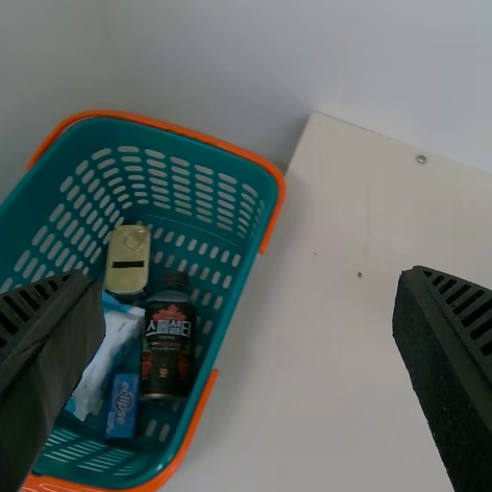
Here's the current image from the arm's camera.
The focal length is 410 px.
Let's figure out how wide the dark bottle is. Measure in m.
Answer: 0.061 m.
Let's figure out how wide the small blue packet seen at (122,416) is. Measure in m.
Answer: 0.032 m.
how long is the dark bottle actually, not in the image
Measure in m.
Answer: 0.164 m.
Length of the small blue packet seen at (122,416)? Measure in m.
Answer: 0.074 m.
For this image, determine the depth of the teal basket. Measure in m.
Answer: 0.541 m.
